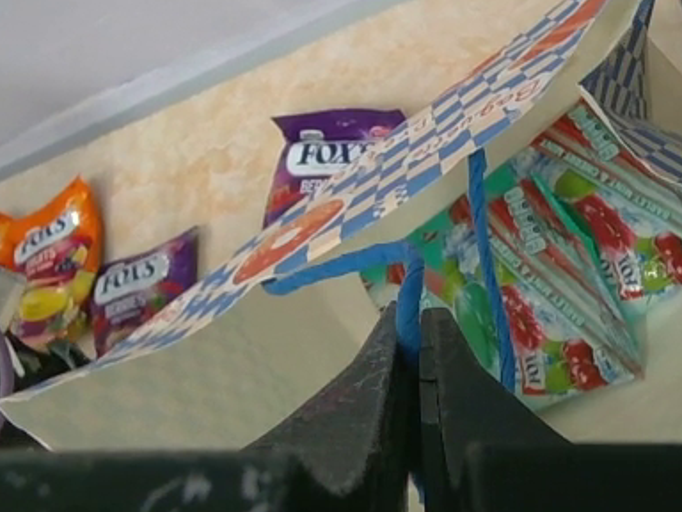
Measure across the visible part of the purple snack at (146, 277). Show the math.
Actual size ≈ 12.6 cm
Endpoints: (93, 319), (198, 237)
Apparent size = √((198 - 93)² + (319 - 237)²) = 133 px
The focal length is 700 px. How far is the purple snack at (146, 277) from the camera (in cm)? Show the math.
Depth = focal length · actual size / apparent size = 700 · 12.6 / 133 = 66.3 cm
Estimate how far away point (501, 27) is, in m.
0.529
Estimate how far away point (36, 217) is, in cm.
72.3
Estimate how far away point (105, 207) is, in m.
0.702
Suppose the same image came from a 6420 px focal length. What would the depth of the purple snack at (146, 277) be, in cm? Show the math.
Depth = focal length · actual size / apparent size = 6420 · 12.6 / 133 = 608.2 cm
